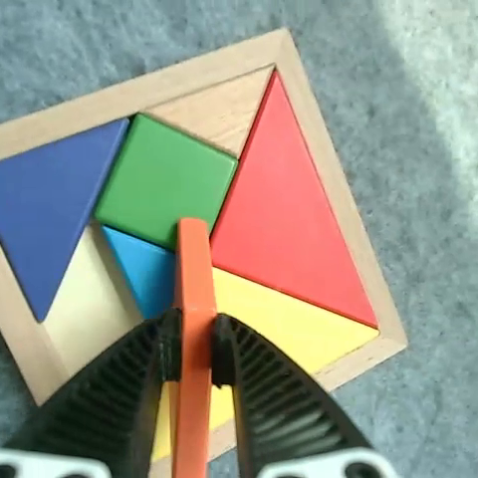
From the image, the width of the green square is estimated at 3.6 centimeters.
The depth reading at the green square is 14.1 centimeters.
